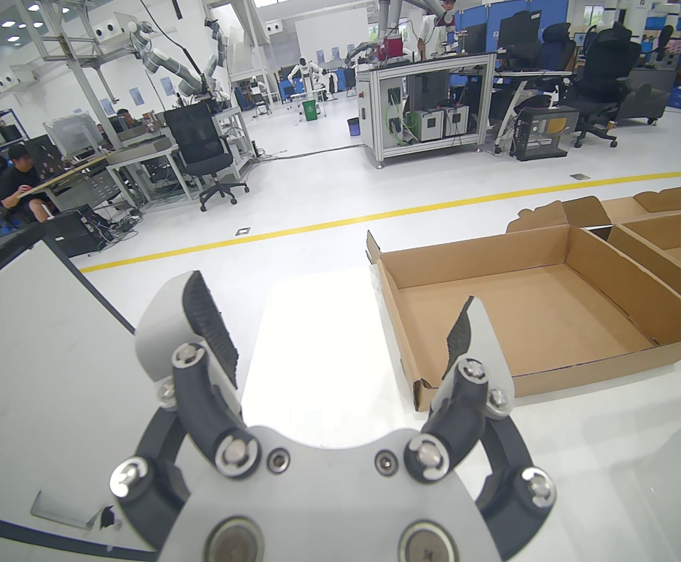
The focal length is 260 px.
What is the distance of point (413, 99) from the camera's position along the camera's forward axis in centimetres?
289.9

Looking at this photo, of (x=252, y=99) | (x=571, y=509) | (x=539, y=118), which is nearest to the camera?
(x=571, y=509)

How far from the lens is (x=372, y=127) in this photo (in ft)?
9.065

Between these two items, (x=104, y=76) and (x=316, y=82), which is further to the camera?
(x=316, y=82)

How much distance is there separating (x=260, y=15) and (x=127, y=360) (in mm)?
7859

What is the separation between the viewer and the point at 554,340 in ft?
1.015

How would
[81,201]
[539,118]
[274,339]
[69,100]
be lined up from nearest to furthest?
[274,339], [539,118], [81,201], [69,100]

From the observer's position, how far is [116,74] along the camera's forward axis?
3.382 m

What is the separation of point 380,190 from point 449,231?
0.958 m

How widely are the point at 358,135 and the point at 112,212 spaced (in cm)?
385.3

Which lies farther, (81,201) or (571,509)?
(81,201)

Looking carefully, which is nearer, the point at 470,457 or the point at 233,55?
the point at 470,457

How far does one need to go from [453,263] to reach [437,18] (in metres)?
3.522

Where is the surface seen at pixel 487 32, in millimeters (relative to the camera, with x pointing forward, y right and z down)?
(2620, 1769, -2852)

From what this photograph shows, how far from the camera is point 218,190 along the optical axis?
3.087m

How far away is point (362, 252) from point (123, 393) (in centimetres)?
152.0

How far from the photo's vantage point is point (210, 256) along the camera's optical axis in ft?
6.921

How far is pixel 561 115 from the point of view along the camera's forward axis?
92.08 inches

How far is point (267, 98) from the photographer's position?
634.3 cm

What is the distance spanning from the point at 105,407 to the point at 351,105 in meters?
6.744

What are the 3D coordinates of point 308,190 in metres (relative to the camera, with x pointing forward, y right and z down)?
(2.836, -0.257, -1.040)

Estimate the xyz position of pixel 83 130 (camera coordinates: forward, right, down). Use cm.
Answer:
(306.3, -325.6, -202.0)

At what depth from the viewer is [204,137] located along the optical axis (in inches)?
108.71
